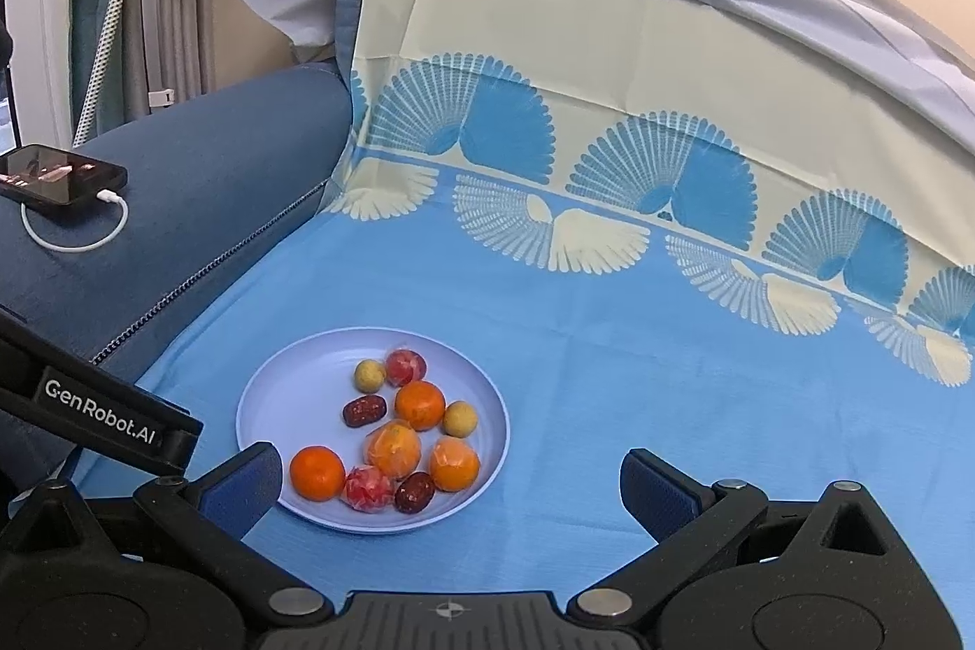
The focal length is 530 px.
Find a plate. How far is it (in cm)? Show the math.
Position in the image: (290, 406)
Edges: (236, 430), (509, 430)
Apparent span = 509 - 236 = 273 px
Real span ~ 19.6 cm
Distance from the camera = focal length * real span / apparent span = 530 * 19.6 / 273 = 38.1 cm
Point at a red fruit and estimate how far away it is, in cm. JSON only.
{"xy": [403, 364], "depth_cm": 41.5}
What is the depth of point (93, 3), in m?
0.64
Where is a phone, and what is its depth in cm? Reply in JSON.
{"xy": [45, 178], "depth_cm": 31.9}
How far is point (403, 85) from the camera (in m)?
0.67
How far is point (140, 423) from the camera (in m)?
0.12
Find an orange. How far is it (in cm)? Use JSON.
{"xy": [317, 475], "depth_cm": 31.9}
